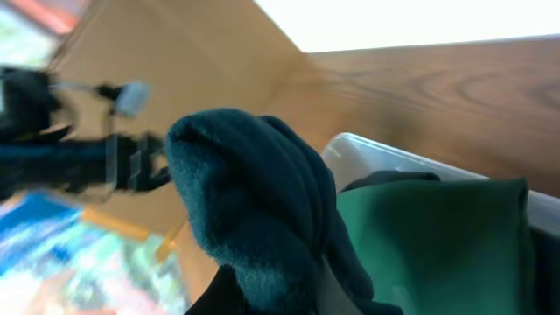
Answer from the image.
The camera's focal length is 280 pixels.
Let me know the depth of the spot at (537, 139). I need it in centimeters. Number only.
35.6
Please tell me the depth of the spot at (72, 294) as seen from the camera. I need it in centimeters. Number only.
88.3
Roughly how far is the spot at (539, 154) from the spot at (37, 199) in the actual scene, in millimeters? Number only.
1127
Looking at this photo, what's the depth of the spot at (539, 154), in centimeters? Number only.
34.6
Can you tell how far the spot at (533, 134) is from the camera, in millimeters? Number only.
362
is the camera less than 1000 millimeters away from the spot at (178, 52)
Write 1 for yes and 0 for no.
1
